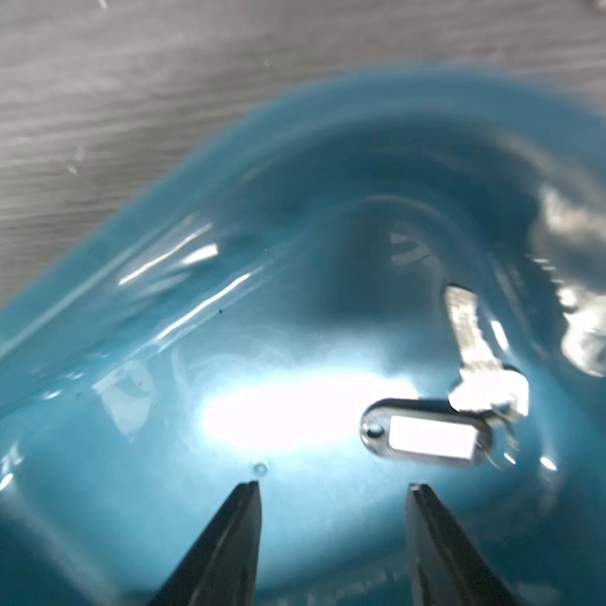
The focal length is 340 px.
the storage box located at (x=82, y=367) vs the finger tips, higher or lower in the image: Higher.
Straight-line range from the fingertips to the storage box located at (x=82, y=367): 11 centimetres.
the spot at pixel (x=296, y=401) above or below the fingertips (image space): Above.
